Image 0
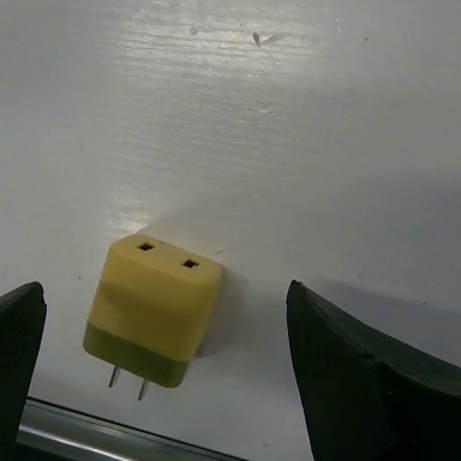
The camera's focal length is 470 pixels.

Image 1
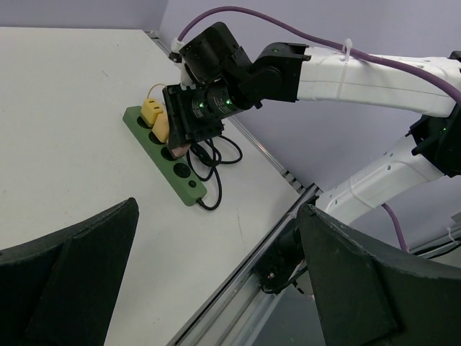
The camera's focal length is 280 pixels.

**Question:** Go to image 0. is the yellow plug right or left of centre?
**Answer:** left

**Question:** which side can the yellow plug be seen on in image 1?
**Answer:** left

